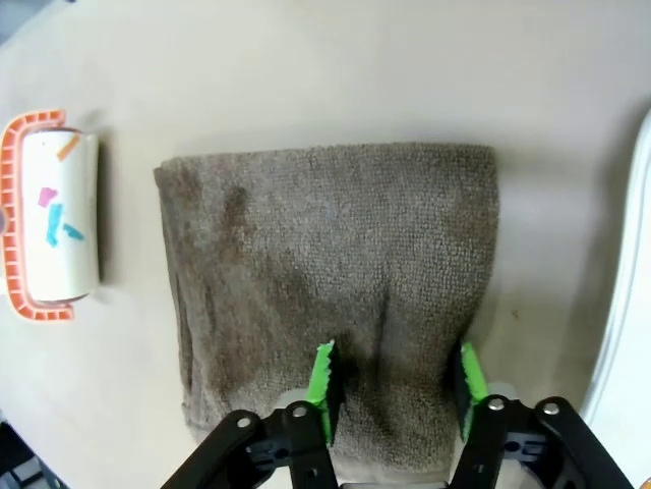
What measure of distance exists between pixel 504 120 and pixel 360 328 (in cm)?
10.3

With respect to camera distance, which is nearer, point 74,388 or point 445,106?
point 445,106

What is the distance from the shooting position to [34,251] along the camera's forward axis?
6.86 inches

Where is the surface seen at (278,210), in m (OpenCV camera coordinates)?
(-0.018, -0.020, 0.159)

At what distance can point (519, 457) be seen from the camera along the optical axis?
3.24 inches

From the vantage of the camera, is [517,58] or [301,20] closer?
[517,58]

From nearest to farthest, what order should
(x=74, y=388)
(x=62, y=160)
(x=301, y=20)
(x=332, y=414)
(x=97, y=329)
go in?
(x=332, y=414) < (x=301, y=20) < (x=62, y=160) < (x=97, y=329) < (x=74, y=388)

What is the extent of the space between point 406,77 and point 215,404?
0.182 m

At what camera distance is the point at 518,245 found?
0.131m

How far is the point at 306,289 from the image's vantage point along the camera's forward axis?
159mm

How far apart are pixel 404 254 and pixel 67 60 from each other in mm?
307

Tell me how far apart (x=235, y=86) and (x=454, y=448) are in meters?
0.197

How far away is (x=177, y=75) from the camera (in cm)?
18.3

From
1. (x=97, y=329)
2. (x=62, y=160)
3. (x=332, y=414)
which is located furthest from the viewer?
(x=97, y=329)

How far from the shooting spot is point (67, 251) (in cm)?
18.4

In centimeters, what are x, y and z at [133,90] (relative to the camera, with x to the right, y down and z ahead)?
(-11.8, -10.4, 19.8)

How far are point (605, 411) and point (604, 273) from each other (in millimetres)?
64

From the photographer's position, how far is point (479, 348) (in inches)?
5.53

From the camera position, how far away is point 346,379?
0.499 ft

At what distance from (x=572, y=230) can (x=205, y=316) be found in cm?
17.3

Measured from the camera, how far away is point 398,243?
0.139m

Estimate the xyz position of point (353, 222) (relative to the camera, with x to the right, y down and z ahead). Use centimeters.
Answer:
(1.3, -1.3, 14.5)

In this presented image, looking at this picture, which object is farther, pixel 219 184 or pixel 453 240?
pixel 219 184
